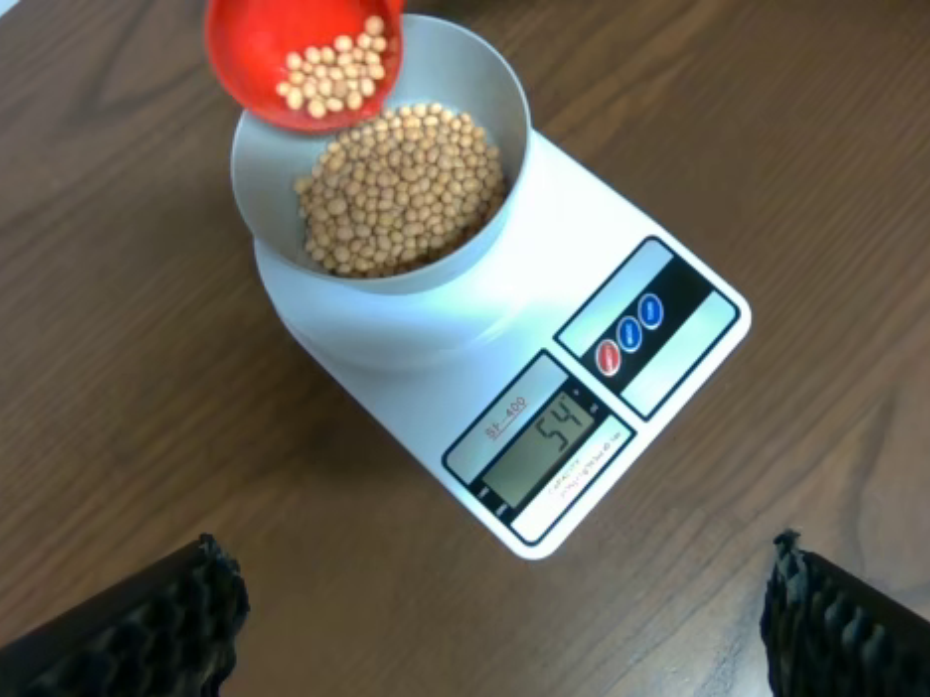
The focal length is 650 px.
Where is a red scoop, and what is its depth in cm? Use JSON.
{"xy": [245, 46], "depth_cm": 22.3}
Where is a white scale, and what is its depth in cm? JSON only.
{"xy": [527, 368], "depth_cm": 28.6}
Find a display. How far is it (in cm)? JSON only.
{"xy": [535, 453], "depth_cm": 27.9}
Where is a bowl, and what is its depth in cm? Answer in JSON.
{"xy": [456, 72], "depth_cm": 27.7}
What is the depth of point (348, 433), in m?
0.31
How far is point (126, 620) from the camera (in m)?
0.07
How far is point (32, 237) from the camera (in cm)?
35.5
